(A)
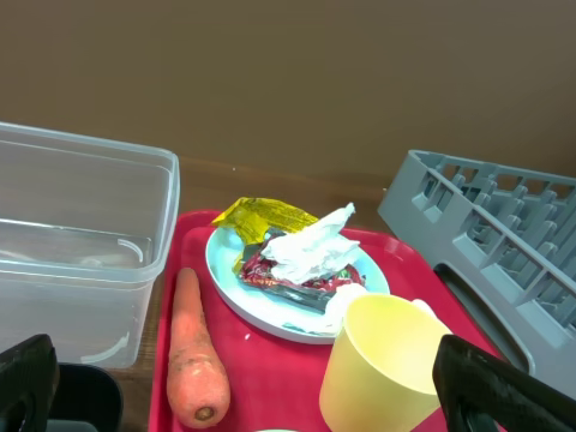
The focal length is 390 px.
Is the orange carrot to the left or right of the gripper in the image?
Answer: Left
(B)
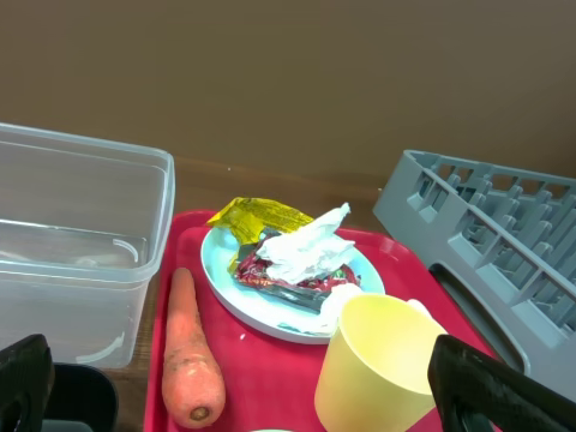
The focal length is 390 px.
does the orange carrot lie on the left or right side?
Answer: Left
